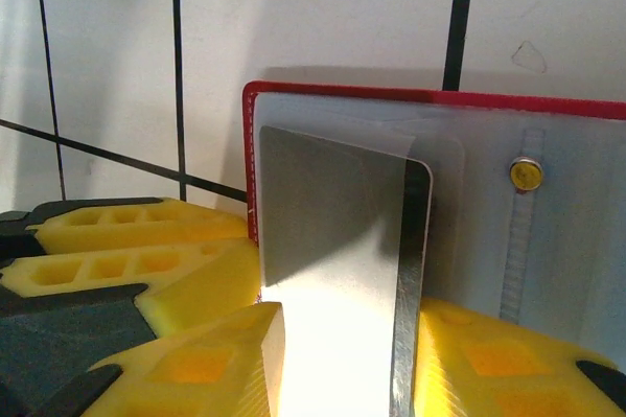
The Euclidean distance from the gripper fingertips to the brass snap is 2.0 inches.
